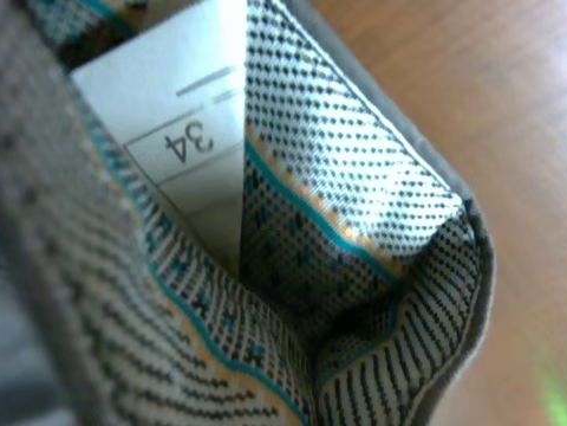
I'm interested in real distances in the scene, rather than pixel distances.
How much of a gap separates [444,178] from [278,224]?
0.035 meters

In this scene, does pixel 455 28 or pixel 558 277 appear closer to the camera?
pixel 455 28

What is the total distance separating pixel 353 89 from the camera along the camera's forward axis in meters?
0.067

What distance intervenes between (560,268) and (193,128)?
92mm

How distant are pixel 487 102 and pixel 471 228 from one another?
0.025m

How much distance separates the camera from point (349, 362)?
0.076m

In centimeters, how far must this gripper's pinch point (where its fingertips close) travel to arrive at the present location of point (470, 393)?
8.1

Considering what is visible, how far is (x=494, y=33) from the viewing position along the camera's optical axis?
0.196 ft

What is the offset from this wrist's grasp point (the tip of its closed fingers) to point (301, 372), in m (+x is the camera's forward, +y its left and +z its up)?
(-0.018, 0.004, 0.003)

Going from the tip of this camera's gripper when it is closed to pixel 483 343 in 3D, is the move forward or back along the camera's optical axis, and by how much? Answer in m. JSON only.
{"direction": "forward", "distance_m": 0.020}

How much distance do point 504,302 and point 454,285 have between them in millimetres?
39

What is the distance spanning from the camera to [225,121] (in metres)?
0.070

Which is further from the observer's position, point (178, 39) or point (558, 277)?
point (558, 277)

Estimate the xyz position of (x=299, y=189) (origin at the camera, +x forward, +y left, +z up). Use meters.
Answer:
(0.077, -0.003, 0.005)

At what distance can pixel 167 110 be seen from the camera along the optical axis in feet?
0.222

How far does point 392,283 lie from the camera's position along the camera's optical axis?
3.25 inches

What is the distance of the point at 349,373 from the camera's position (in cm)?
7.4

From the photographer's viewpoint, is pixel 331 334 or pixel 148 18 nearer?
pixel 148 18

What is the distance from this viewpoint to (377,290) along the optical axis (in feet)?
0.275

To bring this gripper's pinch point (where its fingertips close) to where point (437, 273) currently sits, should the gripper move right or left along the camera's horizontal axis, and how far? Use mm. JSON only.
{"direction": "right", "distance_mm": 24}

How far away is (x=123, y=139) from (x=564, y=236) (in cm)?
9.5

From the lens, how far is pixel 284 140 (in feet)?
0.238

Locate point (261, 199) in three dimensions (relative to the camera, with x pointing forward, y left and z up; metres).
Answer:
(0.078, 0.004, 0.003)

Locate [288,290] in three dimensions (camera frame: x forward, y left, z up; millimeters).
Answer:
(88, -1, -18)
